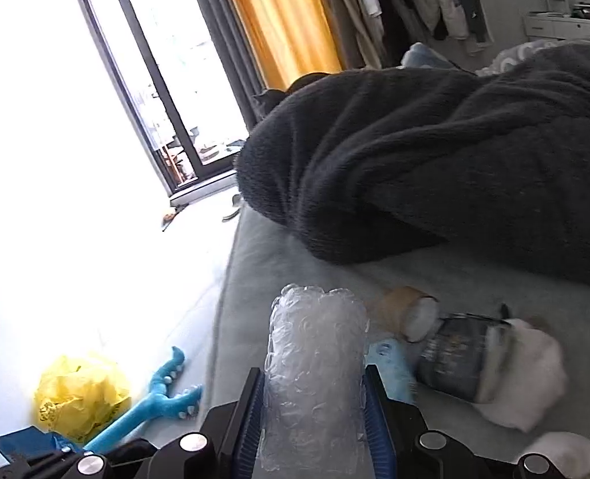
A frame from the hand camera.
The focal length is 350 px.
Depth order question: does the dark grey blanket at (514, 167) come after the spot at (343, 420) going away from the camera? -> yes
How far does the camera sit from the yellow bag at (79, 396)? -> Looks like 83.1 cm.
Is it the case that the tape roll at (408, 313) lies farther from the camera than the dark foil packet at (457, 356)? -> yes
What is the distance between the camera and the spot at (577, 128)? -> It's about 25.9 cm away.
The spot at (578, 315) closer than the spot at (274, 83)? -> yes
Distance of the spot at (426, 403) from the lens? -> Roughly 21.4 cm.
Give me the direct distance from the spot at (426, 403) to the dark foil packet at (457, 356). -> It's about 4.3 cm.
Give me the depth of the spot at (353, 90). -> It's about 39.2 cm away.
